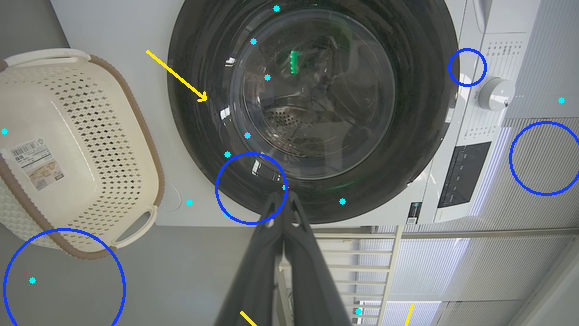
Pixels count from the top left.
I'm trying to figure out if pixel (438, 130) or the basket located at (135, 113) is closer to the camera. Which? pixel (438, 130)
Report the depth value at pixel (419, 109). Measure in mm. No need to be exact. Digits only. 337
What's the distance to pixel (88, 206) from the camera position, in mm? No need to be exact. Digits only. 411
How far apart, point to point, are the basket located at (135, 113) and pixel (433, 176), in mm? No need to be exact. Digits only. 572
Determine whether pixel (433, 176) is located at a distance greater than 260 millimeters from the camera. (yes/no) Yes.
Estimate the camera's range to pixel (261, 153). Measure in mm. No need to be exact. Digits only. 448
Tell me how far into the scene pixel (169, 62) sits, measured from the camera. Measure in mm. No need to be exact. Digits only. 336
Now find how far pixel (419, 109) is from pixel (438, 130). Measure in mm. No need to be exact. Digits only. 44
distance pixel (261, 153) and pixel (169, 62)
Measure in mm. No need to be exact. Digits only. 221
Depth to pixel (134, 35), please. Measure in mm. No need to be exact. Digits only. 353
